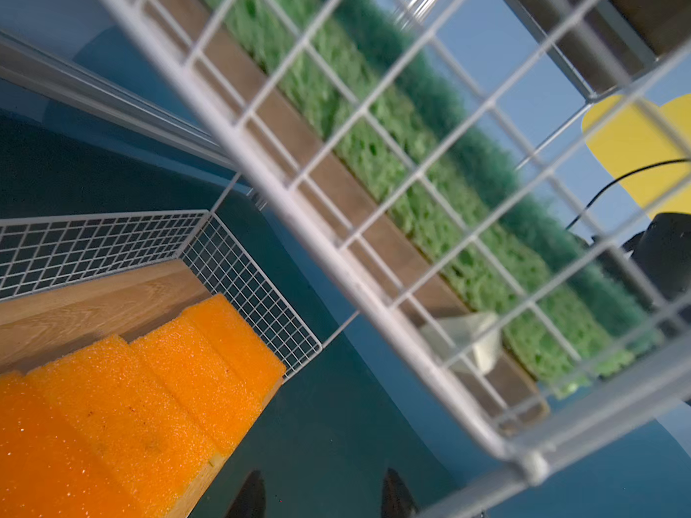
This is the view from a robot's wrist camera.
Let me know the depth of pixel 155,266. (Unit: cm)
33.7 cm
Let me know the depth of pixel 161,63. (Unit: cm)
6.8 cm
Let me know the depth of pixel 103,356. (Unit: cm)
21.9 cm
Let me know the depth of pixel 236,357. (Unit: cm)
31.8 cm
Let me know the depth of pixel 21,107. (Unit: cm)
32.0 cm
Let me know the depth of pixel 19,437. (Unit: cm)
15.8 cm
